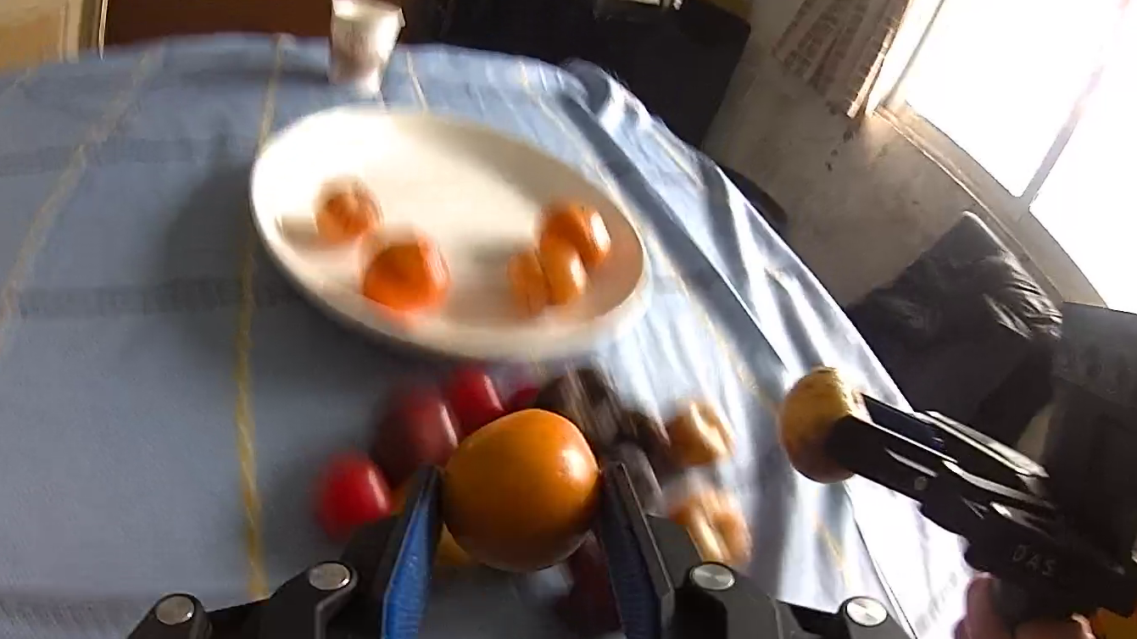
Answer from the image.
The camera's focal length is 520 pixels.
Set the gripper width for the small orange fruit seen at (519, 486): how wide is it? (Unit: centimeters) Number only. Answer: 3.8
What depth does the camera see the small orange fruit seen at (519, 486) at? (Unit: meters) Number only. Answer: 0.111
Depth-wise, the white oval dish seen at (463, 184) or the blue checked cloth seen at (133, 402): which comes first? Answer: blue checked cloth
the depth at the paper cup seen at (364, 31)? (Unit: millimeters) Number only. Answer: 412
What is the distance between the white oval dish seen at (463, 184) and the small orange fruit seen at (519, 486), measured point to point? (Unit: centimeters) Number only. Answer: 31.6
